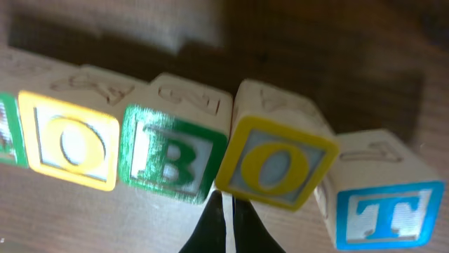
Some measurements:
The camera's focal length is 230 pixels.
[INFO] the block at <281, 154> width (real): 3.0 centimeters
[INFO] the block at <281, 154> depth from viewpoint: 6.5 centimeters
